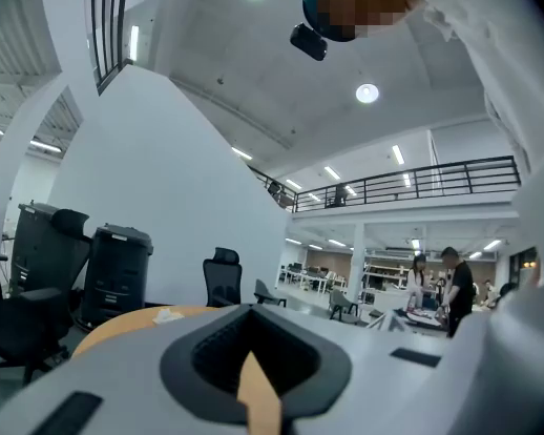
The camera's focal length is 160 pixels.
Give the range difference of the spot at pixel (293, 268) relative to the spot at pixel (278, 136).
The gap is 1.43 m.
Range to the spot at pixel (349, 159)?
5.60 m.
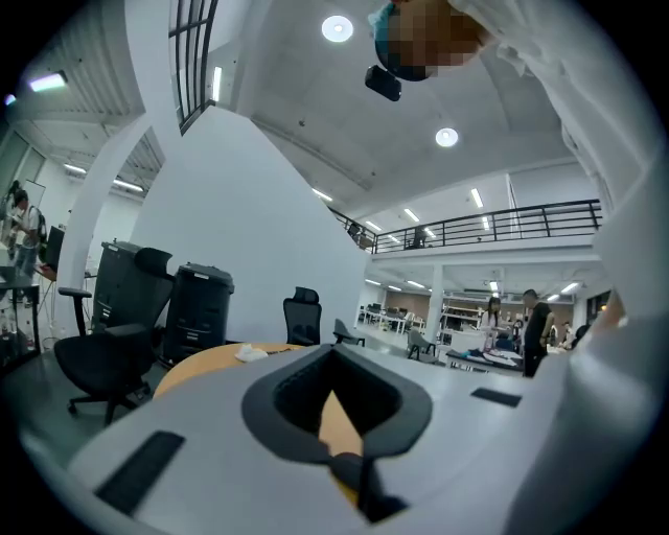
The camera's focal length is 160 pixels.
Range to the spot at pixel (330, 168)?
5.18 m.
